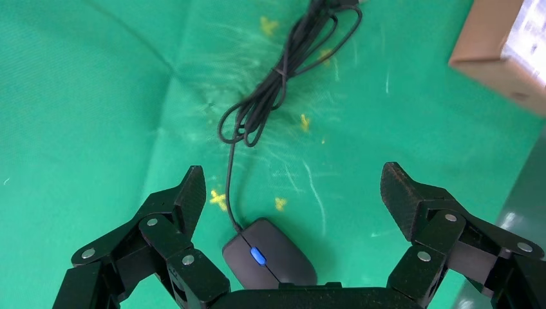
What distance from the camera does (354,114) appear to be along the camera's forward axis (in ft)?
0.835

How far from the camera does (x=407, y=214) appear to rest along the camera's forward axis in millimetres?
123

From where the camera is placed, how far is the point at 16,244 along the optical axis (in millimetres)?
192

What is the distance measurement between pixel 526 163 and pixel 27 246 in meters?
0.525

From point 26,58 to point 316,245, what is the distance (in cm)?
26.7

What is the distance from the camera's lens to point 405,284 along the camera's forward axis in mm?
72

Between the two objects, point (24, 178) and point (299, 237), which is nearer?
point (24, 178)

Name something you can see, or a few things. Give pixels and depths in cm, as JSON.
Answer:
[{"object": "mouse", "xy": [270, 260], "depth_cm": 25.2}]

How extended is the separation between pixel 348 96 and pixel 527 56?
15.2 centimetres

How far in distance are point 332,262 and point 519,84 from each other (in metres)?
0.249

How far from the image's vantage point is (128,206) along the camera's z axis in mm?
211

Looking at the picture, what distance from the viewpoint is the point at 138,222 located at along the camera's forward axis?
10.3 centimetres

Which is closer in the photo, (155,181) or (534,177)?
(155,181)

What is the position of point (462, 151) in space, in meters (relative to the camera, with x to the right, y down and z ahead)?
(0.211, -0.007, 0.313)

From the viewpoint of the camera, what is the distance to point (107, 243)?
92 millimetres

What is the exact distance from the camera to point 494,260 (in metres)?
0.091

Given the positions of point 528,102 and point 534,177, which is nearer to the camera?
point 528,102

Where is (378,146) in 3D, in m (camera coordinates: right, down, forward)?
(0.101, -0.011, 0.273)
